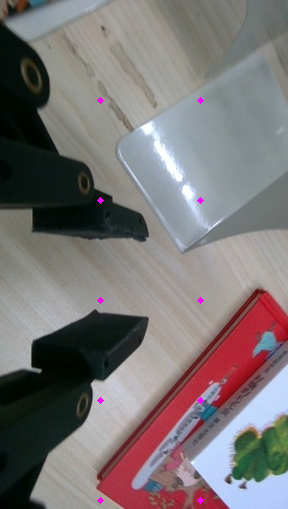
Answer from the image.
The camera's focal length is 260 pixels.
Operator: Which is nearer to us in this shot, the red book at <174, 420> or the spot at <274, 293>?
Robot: the red book at <174, 420>
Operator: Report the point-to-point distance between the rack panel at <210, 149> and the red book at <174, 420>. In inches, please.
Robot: About 7.5 inches, straight-line.
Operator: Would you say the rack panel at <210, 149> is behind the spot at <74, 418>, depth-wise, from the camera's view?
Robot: Yes.
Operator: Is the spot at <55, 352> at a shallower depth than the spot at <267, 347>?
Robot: Yes.
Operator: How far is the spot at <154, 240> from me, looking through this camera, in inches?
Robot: The depth is 7.0 inches.
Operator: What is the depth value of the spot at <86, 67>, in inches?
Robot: 6.2 inches, roughly.
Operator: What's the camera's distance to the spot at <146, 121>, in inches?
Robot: Its depth is about 6.7 inches.
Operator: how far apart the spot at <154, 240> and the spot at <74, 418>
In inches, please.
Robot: Roughly 4.9 inches.
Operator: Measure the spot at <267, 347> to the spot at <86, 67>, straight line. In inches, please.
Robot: It's about 8.9 inches.
